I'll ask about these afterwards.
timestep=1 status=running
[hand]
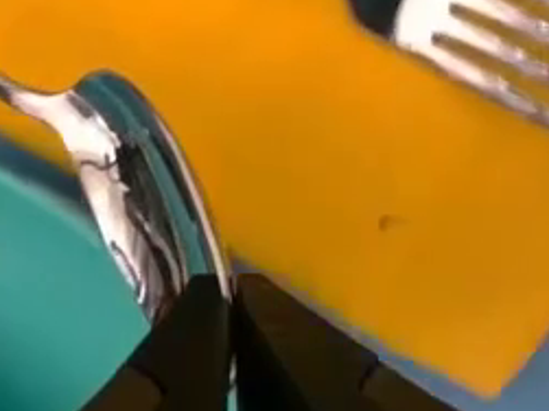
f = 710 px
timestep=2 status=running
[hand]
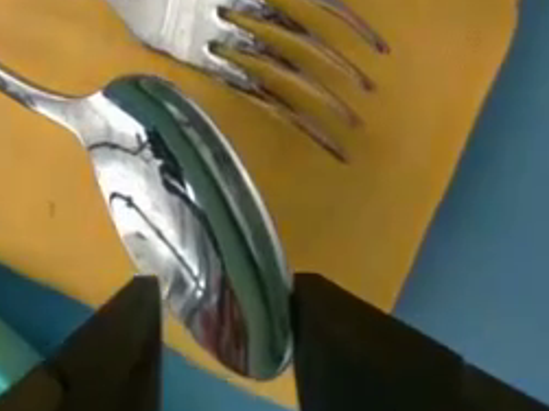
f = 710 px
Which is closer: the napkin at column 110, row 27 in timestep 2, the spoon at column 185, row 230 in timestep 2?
the spoon
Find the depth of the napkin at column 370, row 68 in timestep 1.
0.161 meters
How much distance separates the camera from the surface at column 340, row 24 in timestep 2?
0.117 meters
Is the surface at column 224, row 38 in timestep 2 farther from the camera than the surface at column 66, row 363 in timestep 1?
no
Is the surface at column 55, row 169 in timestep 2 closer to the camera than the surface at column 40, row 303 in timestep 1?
yes
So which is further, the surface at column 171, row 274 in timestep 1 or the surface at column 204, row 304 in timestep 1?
the surface at column 171, row 274 in timestep 1
